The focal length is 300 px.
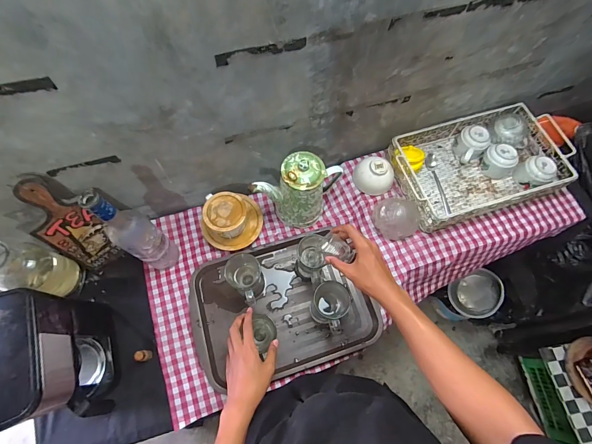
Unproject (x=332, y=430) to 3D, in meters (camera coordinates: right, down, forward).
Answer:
(0.041, 0.233, 0.341)

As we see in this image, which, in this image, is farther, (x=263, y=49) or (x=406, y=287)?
(x=406, y=287)

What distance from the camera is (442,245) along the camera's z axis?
30.64 inches

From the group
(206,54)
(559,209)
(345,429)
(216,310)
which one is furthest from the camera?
(559,209)

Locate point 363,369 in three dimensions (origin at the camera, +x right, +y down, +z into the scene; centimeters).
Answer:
(30.9, 67.4, 139.4)

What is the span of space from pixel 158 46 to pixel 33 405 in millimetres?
546

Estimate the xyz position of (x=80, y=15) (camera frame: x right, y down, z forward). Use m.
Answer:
(-0.256, -0.245, 0.362)

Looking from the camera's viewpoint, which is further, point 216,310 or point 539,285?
point 539,285

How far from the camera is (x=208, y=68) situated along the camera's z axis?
0.479 meters

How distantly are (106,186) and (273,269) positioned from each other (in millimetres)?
423

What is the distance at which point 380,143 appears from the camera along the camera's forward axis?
0.865 metres

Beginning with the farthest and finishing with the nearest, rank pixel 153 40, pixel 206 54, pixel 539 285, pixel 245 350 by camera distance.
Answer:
pixel 539 285, pixel 245 350, pixel 206 54, pixel 153 40

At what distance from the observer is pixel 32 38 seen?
1.202ft

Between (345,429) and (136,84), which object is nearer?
(345,429)

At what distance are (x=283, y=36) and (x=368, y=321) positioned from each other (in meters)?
0.622

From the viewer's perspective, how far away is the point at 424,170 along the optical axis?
86.2cm

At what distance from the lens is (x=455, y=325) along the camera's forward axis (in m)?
1.464

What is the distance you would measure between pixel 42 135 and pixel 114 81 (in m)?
0.168

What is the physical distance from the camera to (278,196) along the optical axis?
717 millimetres

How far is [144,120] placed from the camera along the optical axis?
527 millimetres

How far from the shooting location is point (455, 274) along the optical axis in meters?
0.850

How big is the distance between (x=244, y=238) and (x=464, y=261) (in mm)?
585

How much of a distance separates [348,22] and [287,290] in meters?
0.575
